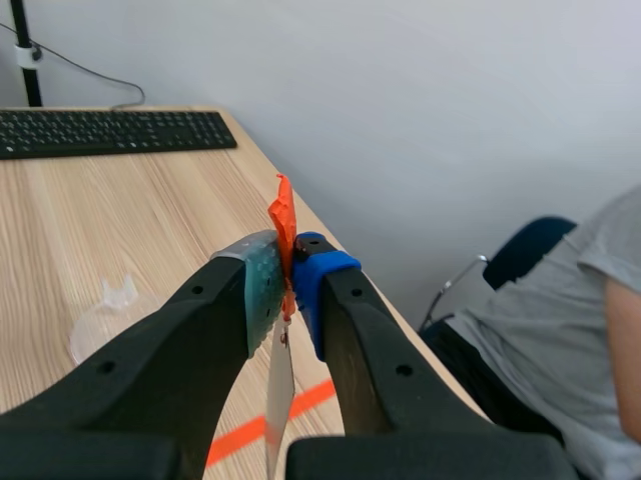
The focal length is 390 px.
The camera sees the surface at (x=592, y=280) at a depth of 64 centimetres.
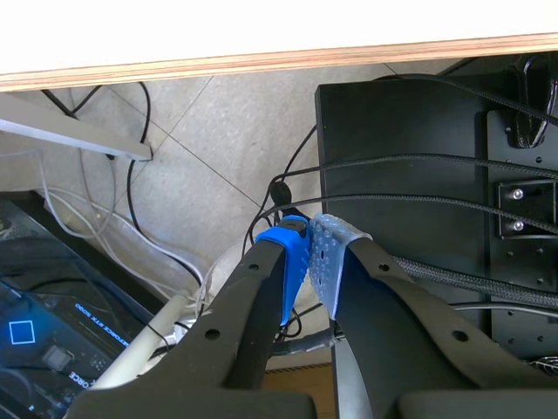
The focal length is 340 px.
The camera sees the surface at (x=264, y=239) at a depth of 10 centimetres.
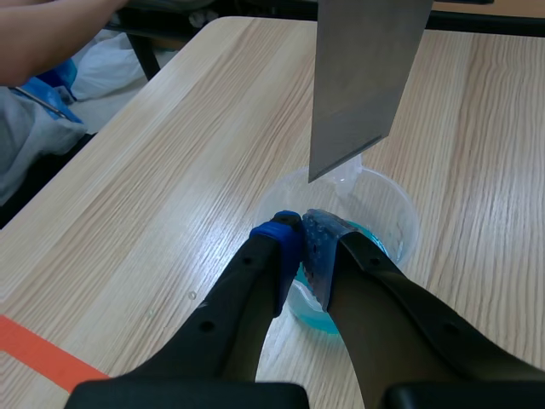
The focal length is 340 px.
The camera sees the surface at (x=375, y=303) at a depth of 8 centimetres.
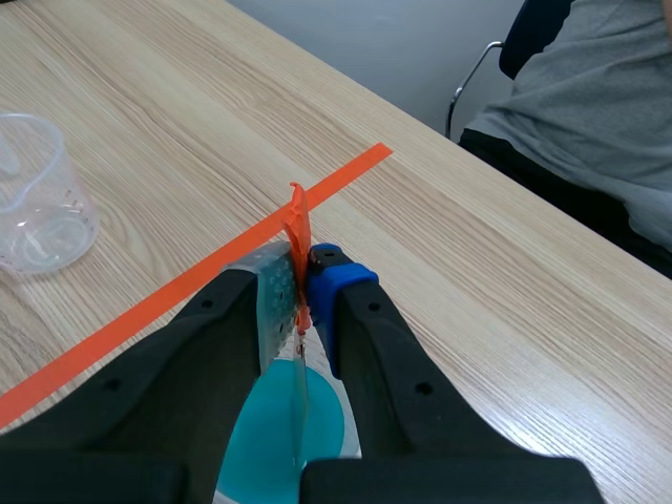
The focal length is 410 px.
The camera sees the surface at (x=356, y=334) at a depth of 9 centimetres.
